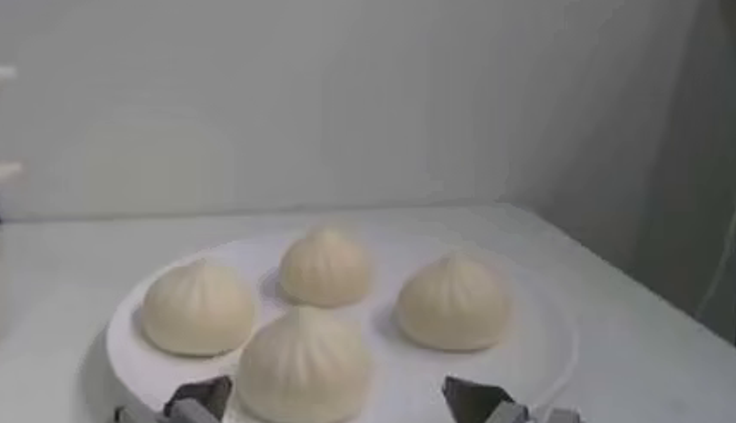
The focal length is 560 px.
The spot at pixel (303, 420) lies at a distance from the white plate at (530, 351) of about 17.9 cm.
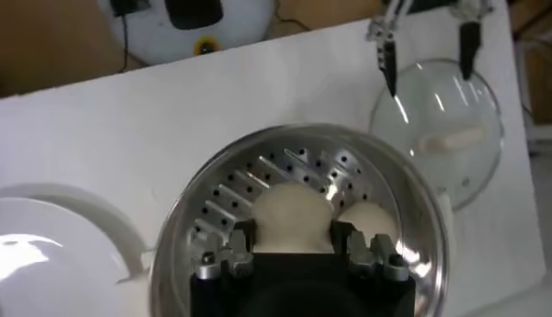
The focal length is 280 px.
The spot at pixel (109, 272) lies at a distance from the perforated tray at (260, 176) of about 28.6 cm.
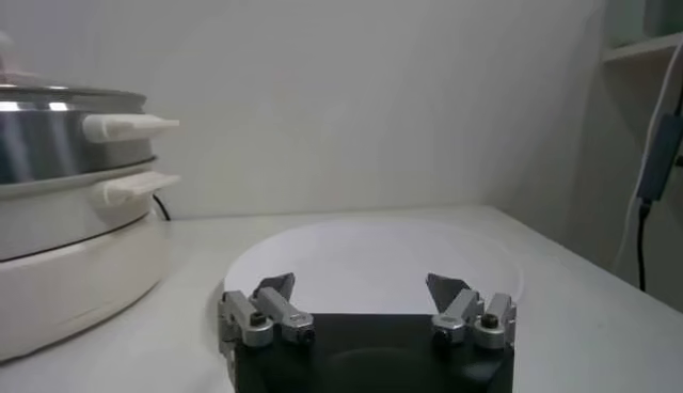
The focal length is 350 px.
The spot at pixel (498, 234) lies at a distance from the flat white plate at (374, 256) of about 22.0 cm.
